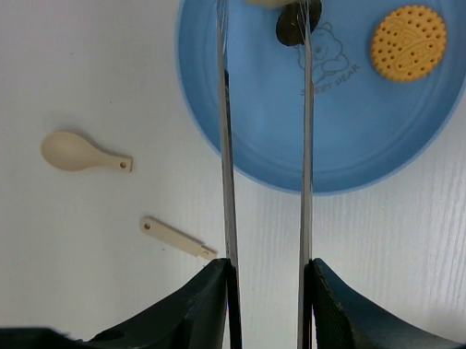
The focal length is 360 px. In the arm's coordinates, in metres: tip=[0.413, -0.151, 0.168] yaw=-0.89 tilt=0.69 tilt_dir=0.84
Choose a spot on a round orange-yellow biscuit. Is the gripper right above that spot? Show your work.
Round orange-yellow biscuit: pixel (409, 45)
Spot straight below the gripper: (294, 209)
Error right in the picture ~ 0.078 m
Error up in the picture ~ 0.117 m
Picture right, in the arm's axes = (cos(yaw), sin(yaw)) = (cos(-0.89), sin(-0.89)) = (0.629, -0.777)
Picture up, in the arm's axes = (-sin(yaw), cos(yaw)) = (0.777, 0.629)
Move = error right * picture right + error up * picture up = 0.078 * (0.629, -0.777) + 0.117 * (0.777, 0.629) = (0.140, 0.013) m
New position = tip + move = (0.413, -0.151) + (0.140, 0.013) = (0.553, -0.138) m
Length of the move = sqrt(0.140**2 + 0.013**2) = 0.141 m
Lined up (within 0.02 m)? 0.141 >= 0.02, so no
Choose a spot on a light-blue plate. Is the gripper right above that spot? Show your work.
Light-blue plate: pixel (376, 122)
Spot straight below the gripper: (294, 209)
Error right in the picture ~ 0.060 m
Error up in the picture ~ 0.068 m
Picture right, in the arm's axes = (cos(yaw), sin(yaw)) = (cos(-0.89), sin(-0.89)) = (0.629, -0.777)
Picture up, in the arm's axes = (-sin(yaw), cos(yaw)) = (0.777, 0.629)
Move = error right * picture right + error up * picture up = 0.060 * (0.629, -0.777) + 0.068 * (0.777, 0.629) = (0.091, -0.004) m
New position = tip + move = (0.413, -0.151) + (0.091, -0.004) = (0.504, -0.155) m
Length of the move = sqrt(0.091**2 + (-0.004)**2) = 0.091 m
Lined up (within 0.02 m)? 0.091 >= 0.02, so no
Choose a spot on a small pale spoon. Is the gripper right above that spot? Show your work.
Small pale spoon: pixel (66, 151)
Spot straight below the gripper: (294, 209)
Error right in the picture ~ -0.192 m
Error up in the picture ~ 0.050 m
Picture right, in the arm's axes = (cos(yaw), sin(yaw)) = (cos(-0.89), sin(-0.89)) = (0.629, -0.777)
Picture up, in the arm's axes = (-sin(yaw), cos(yaw)) = (0.777, 0.629)
Move = error right * picture right + error up * picture up = -0.192 * (0.629, -0.777) + 0.050 * (0.777, 0.629) = (-0.082, 0.181) m
New position = tip + move = (0.413, -0.151) + (-0.082, 0.181) = (0.331, 0.030) m
Length of the move = sqrt((-0.082)**2 + 0.181**2) = 0.199 m
Lined up (within 0.02 m)? 0.199 >= 0.02, so no
